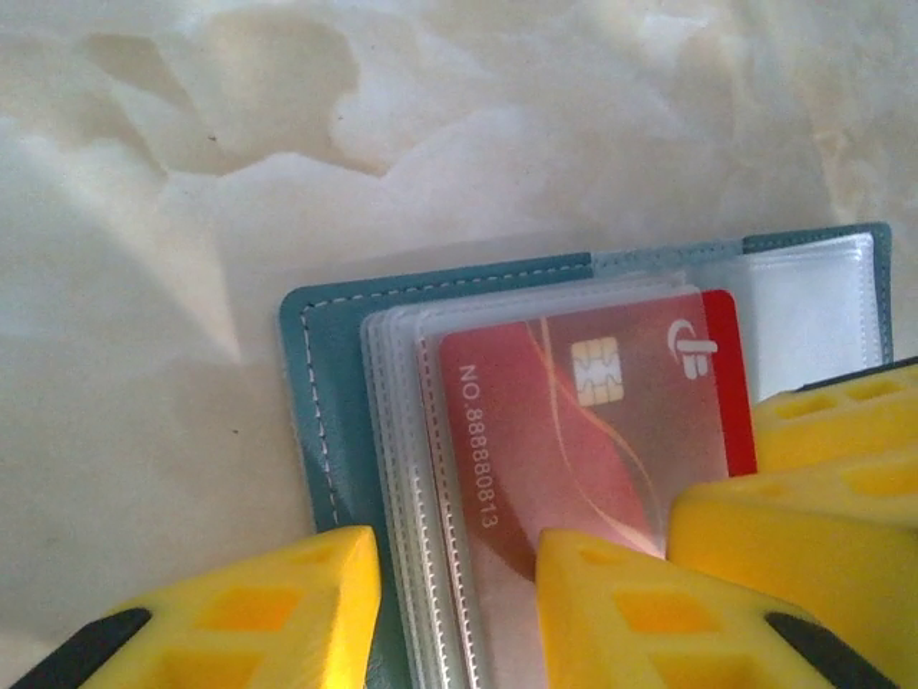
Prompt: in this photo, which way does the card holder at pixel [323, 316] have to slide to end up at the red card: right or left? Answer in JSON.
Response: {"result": "right"}

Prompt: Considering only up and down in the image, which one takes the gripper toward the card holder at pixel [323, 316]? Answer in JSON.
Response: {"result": "up"}

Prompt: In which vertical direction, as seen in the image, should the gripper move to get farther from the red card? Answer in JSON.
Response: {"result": "down"}

